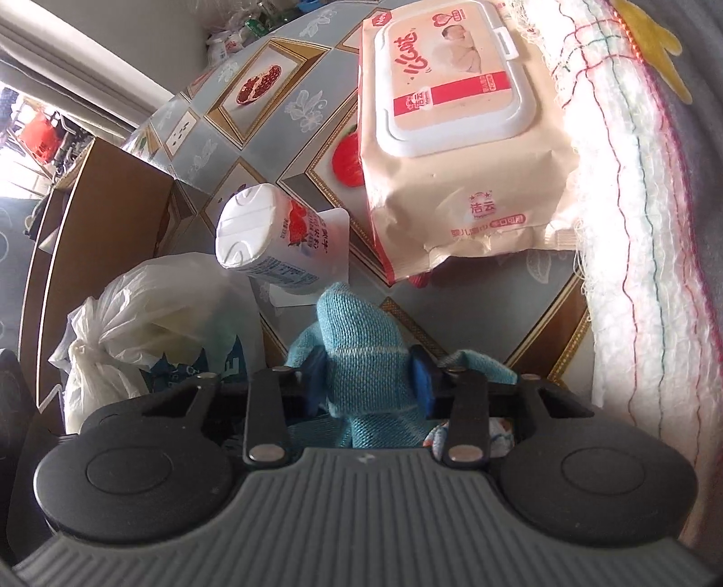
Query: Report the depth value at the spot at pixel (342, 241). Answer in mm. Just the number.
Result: 207
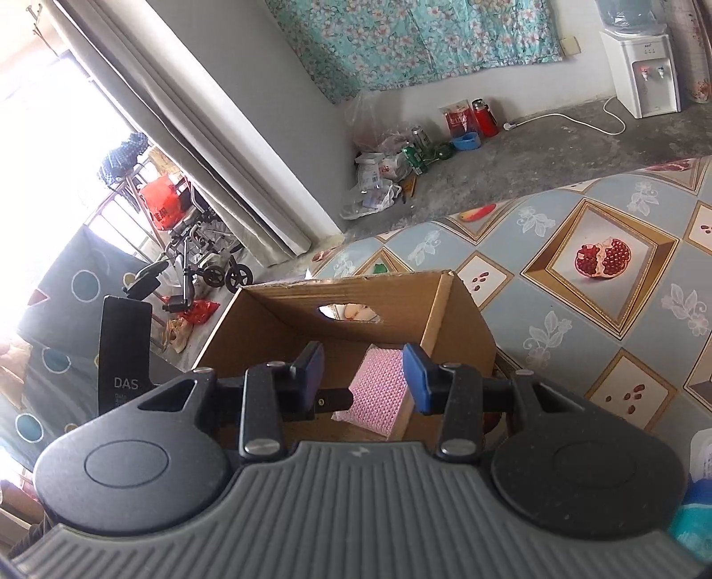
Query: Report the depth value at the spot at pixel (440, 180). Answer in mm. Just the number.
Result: 1487
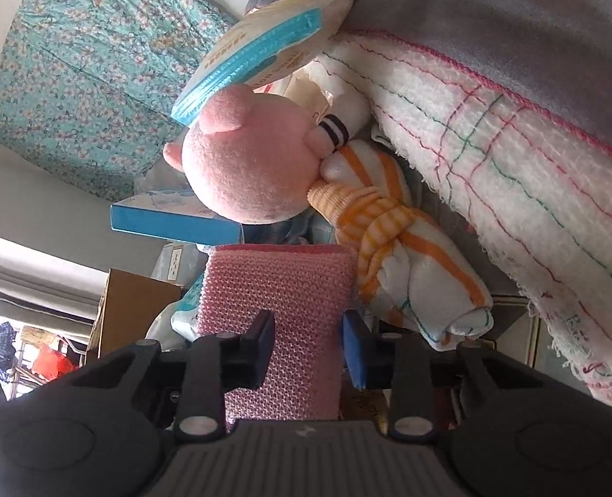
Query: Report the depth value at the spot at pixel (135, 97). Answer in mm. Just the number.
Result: 1641
